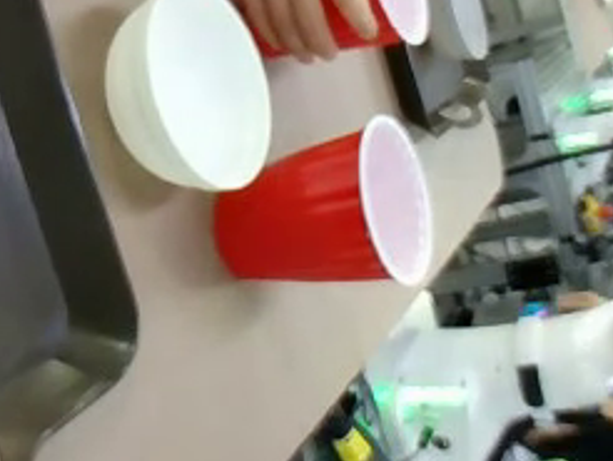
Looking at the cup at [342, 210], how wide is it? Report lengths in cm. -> ~7.7 cm
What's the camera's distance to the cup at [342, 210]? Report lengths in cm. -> ~47.7 cm
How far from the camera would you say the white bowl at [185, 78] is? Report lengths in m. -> ~0.464 m
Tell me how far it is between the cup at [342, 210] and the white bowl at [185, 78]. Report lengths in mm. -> ~108 mm
